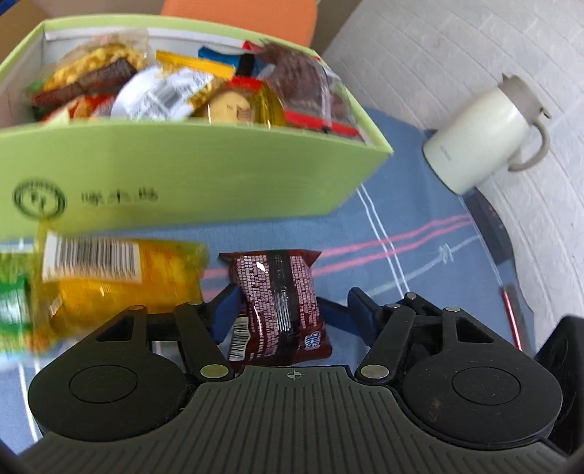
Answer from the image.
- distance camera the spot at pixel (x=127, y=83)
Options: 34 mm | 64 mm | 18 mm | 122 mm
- 122 mm
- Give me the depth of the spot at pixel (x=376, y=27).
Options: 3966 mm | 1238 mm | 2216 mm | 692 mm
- 692 mm
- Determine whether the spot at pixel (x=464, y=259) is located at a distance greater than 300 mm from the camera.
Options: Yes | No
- Yes
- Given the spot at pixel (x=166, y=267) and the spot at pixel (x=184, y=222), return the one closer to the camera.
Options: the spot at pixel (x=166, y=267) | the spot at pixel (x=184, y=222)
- the spot at pixel (x=166, y=267)
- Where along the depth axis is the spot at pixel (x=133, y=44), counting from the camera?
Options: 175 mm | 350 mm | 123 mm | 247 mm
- 123 mm
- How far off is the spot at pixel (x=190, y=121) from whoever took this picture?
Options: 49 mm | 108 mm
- 108 mm
